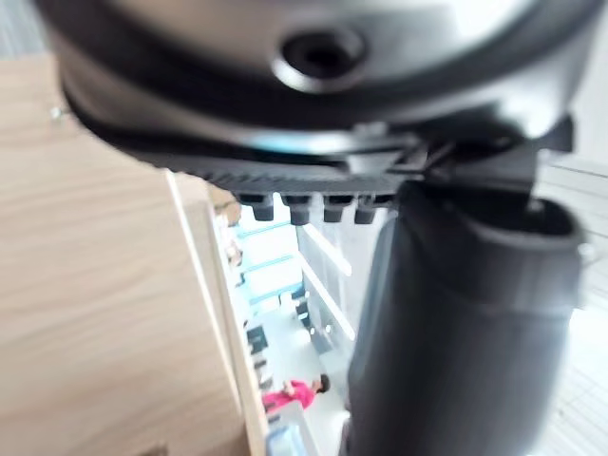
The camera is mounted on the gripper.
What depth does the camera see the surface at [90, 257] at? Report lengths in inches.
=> 9.2 inches
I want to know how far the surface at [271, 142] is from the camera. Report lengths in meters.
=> 0.049 meters
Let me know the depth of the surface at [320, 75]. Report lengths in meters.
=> 0.043 meters
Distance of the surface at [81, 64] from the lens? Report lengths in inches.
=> 1.6 inches
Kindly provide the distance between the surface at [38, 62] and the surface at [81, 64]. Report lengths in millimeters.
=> 248 millimeters
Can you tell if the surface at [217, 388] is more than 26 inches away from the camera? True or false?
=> false
